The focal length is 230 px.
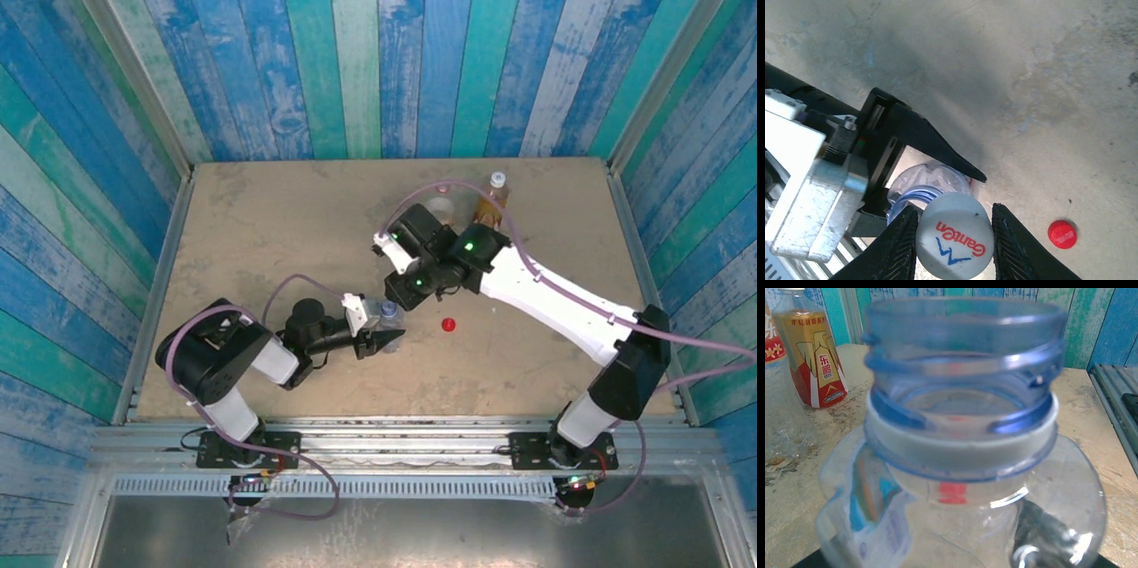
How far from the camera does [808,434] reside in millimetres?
311

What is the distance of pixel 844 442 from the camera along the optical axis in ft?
0.97

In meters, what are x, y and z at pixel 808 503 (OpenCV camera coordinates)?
(-0.139, 0.072, 0.218)

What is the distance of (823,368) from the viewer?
0.34 metres

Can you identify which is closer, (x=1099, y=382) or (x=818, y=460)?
(x=818, y=460)

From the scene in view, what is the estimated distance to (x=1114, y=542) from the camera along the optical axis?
19.1 centimetres

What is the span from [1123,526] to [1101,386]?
37.9cm

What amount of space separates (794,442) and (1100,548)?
0.36m

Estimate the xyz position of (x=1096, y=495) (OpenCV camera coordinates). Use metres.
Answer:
(0.148, 0.068, 0.231)

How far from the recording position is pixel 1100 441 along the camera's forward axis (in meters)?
0.31

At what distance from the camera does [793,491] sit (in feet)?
0.75

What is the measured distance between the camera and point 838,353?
0.64m

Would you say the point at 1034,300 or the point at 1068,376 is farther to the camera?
the point at 1034,300

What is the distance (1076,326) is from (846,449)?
0.59 metres

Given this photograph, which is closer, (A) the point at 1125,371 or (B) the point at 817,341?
(B) the point at 817,341

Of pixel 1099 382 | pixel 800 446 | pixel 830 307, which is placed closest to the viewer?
pixel 800 446

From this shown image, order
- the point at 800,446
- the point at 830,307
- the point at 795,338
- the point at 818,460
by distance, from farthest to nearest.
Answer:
the point at 830,307 > the point at 795,338 > the point at 800,446 > the point at 818,460

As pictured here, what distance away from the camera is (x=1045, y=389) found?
45.4cm

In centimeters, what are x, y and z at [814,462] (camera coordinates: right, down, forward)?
(-16.2, 4.0, 26.5)

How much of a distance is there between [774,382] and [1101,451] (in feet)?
1.25

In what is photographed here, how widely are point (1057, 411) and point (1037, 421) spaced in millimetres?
45

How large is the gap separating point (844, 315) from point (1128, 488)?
0.83 meters

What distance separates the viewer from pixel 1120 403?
40.6cm
